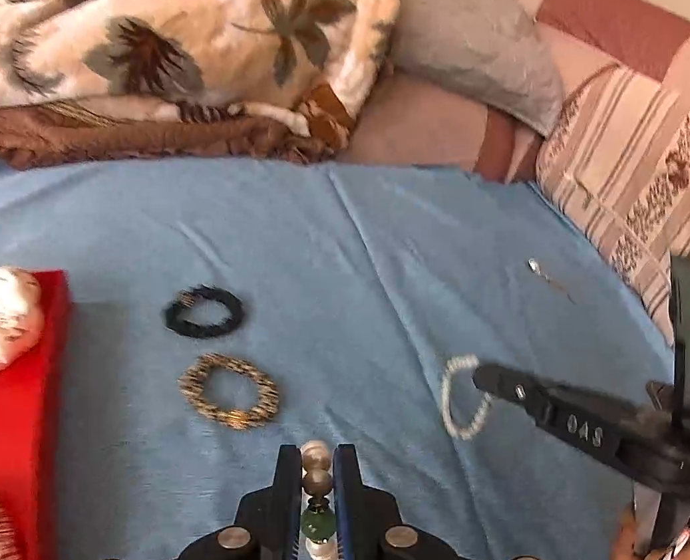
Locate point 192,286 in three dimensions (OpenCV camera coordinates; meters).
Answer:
(-0.124, 0.003, 0.319)

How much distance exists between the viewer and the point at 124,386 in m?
0.23

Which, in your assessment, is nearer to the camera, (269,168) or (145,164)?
(145,164)

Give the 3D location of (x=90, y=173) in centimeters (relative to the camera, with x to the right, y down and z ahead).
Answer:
(-29.7, -14.1, 41.1)

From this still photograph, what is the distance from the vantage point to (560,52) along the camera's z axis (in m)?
0.67

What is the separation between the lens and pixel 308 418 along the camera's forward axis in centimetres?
26.0

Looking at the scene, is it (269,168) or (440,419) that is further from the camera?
(269,168)

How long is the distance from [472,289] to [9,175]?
56.7cm

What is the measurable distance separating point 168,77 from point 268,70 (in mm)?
123

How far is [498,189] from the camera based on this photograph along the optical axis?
68.1cm

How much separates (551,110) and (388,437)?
2.163 feet

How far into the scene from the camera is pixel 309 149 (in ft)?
1.81

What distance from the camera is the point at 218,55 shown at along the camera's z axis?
0.41m

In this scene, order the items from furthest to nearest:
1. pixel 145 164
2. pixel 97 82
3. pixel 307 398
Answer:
pixel 145 164, pixel 97 82, pixel 307 398

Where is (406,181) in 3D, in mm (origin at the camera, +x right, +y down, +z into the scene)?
(91, -147, 590)

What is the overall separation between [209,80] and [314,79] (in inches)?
5.69

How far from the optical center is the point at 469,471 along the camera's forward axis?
25.8 centimetres

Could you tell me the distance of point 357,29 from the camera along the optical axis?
45.3 centimetres

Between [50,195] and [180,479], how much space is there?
1.148 ft

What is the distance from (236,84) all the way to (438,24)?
1.018 feet

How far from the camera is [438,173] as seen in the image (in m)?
0.65

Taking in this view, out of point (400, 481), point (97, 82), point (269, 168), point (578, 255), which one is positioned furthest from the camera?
point (578, 255)

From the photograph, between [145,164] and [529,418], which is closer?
[529,418]
